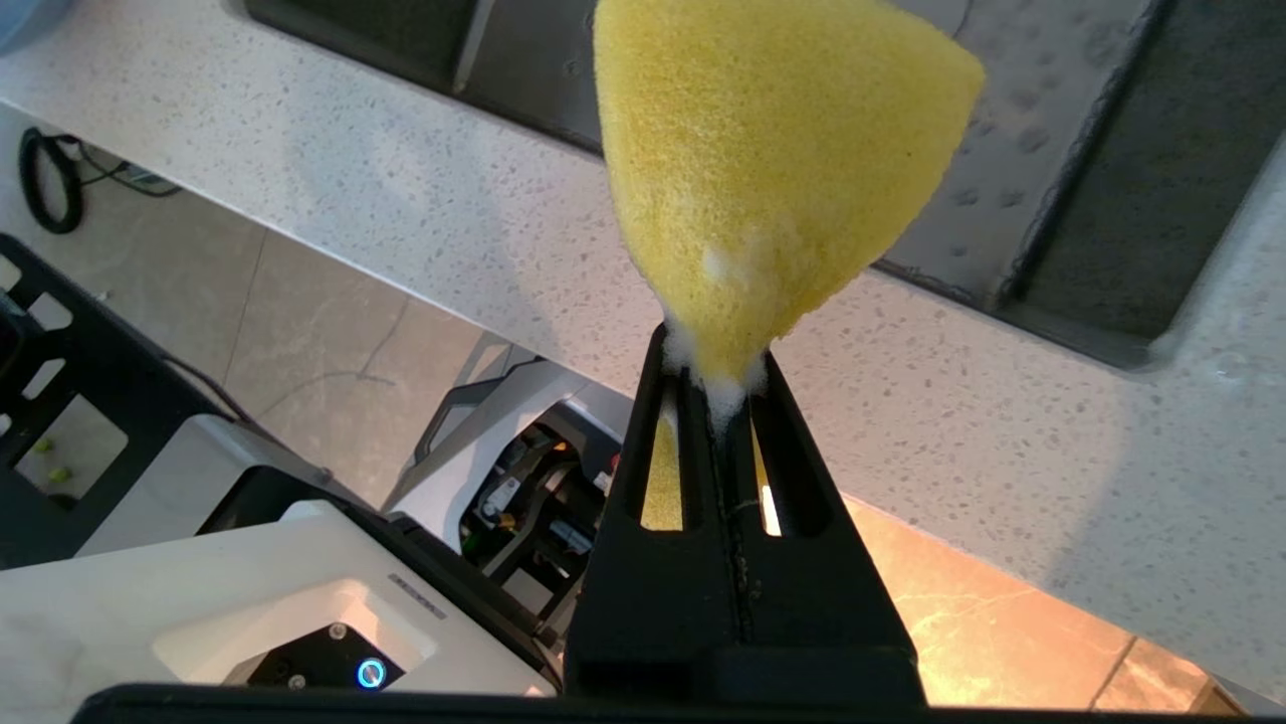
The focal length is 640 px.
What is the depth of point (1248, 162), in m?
0.276
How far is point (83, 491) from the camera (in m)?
0.415
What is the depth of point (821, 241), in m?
0.091
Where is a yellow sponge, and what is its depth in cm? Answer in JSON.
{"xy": [784, 104], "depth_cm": 8.6}
